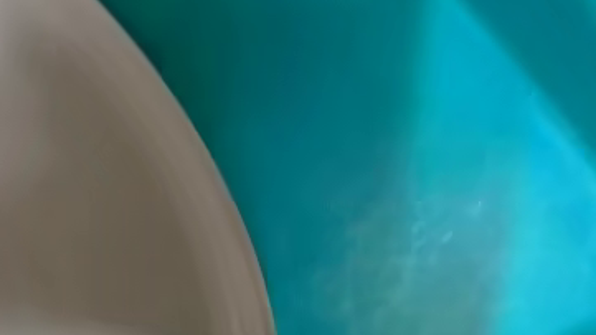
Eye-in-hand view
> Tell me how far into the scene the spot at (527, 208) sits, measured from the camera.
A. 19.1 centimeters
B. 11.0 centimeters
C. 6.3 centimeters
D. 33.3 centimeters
B. 11.0 centimeters
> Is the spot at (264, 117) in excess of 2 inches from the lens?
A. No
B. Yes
B. Yes
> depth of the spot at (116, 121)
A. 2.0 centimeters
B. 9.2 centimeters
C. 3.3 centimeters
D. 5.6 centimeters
B. 9.2 centimeters
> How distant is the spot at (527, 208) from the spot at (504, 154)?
1.3 centimeters
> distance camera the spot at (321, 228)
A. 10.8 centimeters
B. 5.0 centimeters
A. 10.8 centimeters
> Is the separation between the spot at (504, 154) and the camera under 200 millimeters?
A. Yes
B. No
A. Yes
